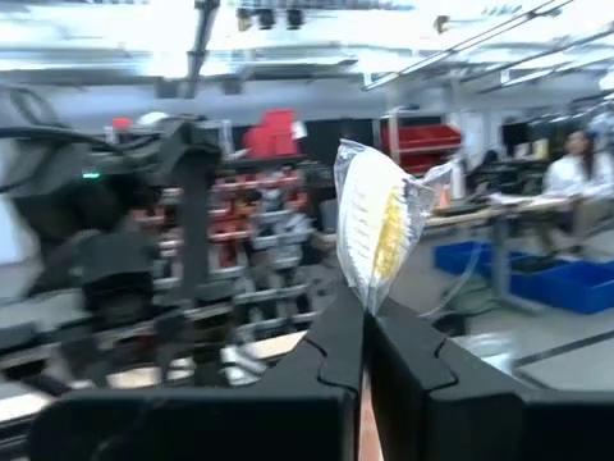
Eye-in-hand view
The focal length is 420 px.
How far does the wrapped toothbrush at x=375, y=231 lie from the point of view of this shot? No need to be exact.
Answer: 0.1 meters, roughly.
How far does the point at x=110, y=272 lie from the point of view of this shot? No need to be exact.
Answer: 0.3 meters, roughly.
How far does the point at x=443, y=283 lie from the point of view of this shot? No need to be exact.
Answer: 3.5 meters, roughly.
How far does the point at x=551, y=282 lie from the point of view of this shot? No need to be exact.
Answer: 2.8 meters, roughly.
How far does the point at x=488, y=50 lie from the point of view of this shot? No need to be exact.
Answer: 4.9 meters, roughly.
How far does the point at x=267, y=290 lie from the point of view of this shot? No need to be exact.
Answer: 2.3 meters, roughly.
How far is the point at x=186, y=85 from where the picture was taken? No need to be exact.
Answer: I'd say 4.7 meters.
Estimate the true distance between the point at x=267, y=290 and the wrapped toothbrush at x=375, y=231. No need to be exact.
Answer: About 2.2 meters apart.
